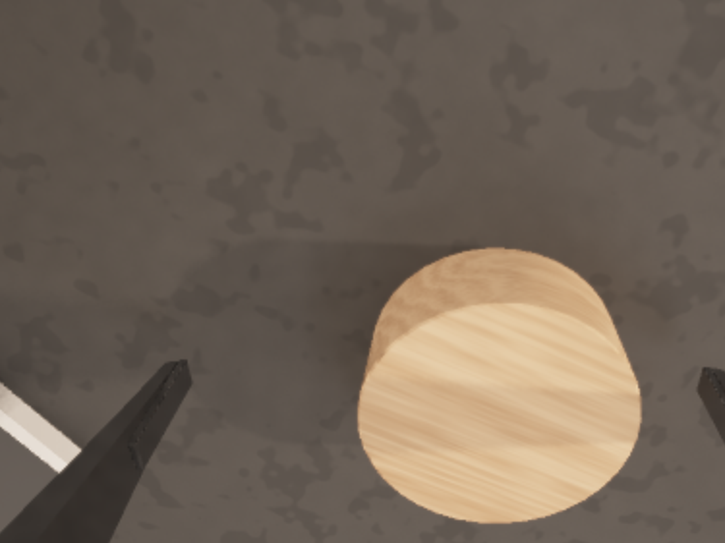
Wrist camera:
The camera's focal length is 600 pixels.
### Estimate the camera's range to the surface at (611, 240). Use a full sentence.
The surface at (611, 240) sits 116 mm from the camera.

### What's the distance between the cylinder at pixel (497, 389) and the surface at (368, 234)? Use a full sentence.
A string stretched from the cylinder at pixel (497, 389) to the surface at (368, 234) would measure 40 mm.

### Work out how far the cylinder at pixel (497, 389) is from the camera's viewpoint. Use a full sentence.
The depth at the cylinder at pixel (497, 389) is 110 mm.

